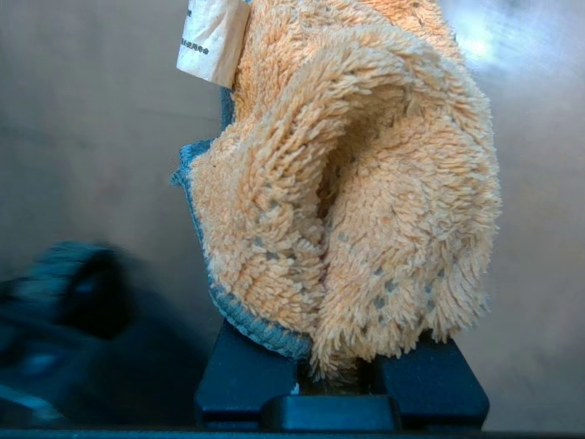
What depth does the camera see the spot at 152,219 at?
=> 48.2 cm
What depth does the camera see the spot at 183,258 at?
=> 49.6 cm
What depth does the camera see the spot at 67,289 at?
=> 43.8 cm
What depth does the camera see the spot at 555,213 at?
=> 38.9 cm
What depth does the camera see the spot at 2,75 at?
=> 43.8 cm
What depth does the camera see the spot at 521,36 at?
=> 33.4 cm
